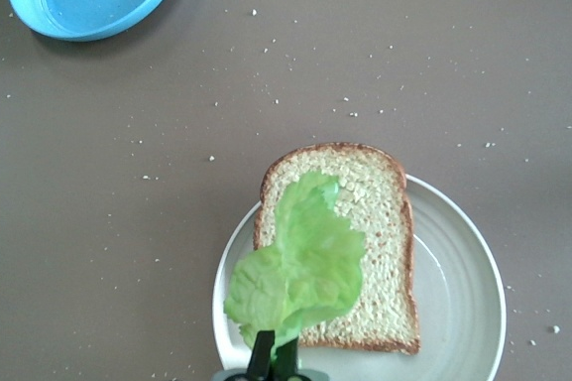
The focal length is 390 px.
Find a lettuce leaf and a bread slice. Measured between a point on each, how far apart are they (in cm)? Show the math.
Lettuce leaf: at (298, 283), depth ≈ 15.8 cm
Bread slice: at (383, 322), depth ≈ 25.5 cm
Gap in the image plane ≈ 7.0 cm
Depth gap = 25.5 − 15.8 = 9.7 cm
Distance = √(gap in the image plane² + depth gap²) = √(7.0² + 9.7²) = 12.0 cm
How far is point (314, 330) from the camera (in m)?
0.264
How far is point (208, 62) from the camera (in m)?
0.357
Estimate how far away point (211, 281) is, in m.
0.310
